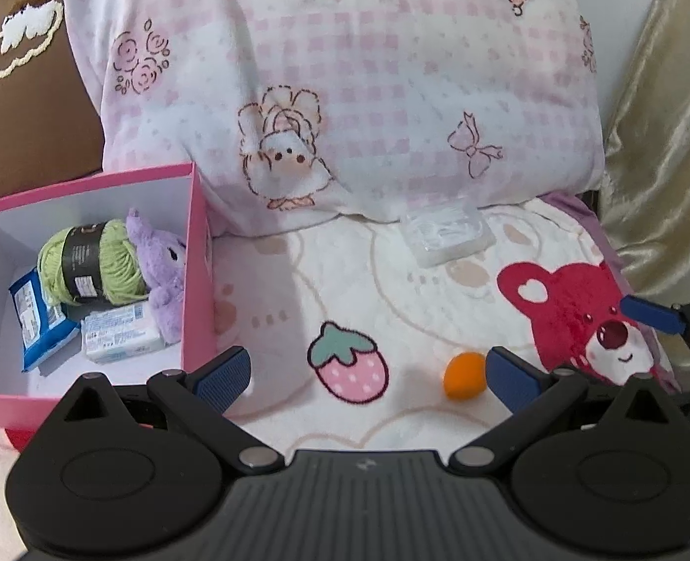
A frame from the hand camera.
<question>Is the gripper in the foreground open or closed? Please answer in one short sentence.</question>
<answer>The gripper is open.</answer>
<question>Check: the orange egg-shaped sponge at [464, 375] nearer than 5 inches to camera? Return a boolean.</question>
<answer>false</answer>
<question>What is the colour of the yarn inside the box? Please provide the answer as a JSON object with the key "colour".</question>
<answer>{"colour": "green"}</answer>
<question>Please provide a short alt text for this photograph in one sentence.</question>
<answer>A robotic gripper is positioned above a patterned blanket, with a box of assorted items on the left and a decorated pillow behind.</answer>
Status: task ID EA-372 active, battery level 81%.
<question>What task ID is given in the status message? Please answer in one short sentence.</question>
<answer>The task ID is EA-372.</answer>
